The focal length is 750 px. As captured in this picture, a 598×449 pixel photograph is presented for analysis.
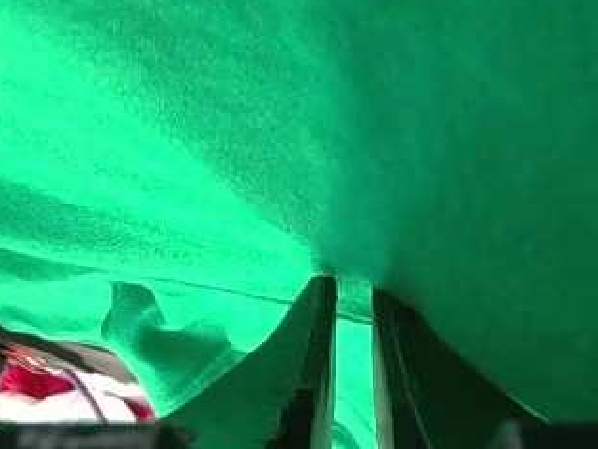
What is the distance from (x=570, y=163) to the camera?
4.16 inches

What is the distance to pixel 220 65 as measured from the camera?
0.386 ft

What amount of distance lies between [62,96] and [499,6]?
0.282ft

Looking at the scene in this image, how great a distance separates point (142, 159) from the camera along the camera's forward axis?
5.87 inches

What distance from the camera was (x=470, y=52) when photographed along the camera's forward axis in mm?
97

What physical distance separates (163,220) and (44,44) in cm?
5.3

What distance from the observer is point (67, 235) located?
7.46 inches

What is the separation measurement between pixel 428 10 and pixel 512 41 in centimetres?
1.1

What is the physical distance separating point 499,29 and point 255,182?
6.0 centimetres

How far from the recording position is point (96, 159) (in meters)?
0.158

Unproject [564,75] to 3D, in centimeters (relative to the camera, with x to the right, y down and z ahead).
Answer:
(3.4, -1.9, 9.4)

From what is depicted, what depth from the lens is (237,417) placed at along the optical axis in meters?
0.083

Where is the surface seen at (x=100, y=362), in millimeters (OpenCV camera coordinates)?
(-143, 99, 560)

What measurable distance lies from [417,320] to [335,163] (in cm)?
3.0

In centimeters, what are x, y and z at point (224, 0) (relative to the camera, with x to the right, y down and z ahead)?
(-1.1, -3.2, 10.7)

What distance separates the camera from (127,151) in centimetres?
14.9

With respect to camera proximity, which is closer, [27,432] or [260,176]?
[27,432]

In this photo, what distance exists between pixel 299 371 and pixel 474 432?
29 millimetres

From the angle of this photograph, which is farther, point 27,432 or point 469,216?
point 469,216

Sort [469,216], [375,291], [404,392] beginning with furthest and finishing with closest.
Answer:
1. [375,291]
2. [469,216]
3. [404,392]

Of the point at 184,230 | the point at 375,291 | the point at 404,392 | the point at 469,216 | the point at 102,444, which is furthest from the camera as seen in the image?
the point at 184,230

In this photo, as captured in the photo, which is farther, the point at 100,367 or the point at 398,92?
the point at 100,367

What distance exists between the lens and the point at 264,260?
16.5 cm
